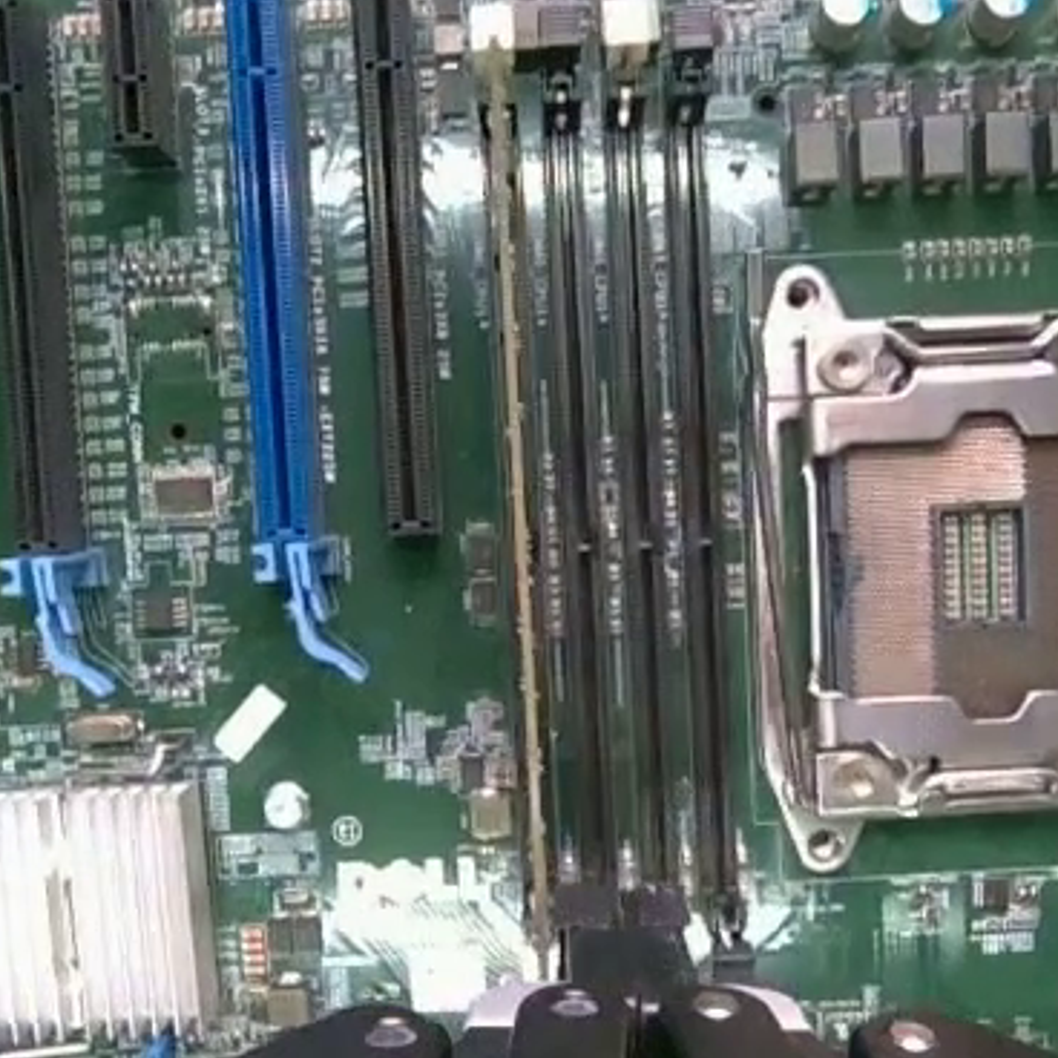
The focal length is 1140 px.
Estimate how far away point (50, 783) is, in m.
0.20
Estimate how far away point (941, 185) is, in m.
0.19
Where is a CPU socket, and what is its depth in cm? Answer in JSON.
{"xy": [978, 564], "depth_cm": 19.2}
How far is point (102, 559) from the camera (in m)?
0.19
